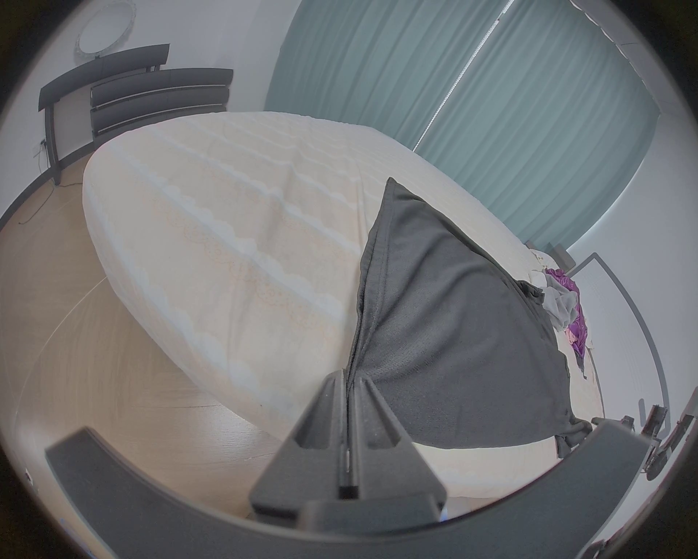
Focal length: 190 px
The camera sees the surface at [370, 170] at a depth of 372 mm.
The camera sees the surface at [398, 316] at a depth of 150 mm.
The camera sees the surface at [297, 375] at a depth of 109 mm.
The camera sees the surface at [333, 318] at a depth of 141 mm.
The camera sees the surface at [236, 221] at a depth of 154 mm.
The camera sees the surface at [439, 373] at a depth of 137 mm.
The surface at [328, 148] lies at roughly 367 mm from the camera.
